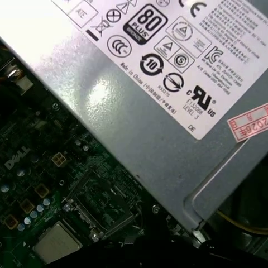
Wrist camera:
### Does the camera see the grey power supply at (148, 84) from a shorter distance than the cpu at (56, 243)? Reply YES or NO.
YES

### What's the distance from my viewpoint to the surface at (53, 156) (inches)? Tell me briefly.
The surface at (53, 156) sits 8.0 in from the camera.

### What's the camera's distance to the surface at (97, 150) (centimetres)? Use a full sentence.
Along the camera's viewing axis, the surface at (97, 150) is 20.5 cm out.

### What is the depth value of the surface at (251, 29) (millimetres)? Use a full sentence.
The camera is separated from the surface at (251, 29) by 65 mm.

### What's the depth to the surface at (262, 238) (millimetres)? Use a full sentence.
The surface at (262, 238) lies at roughly 194 mm from the camera.

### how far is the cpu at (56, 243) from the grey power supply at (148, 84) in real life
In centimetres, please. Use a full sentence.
In the real scene, the grey power supply at (148, 84) and the cpu at (56, 243) are separated by 17.9 cm, point to point.

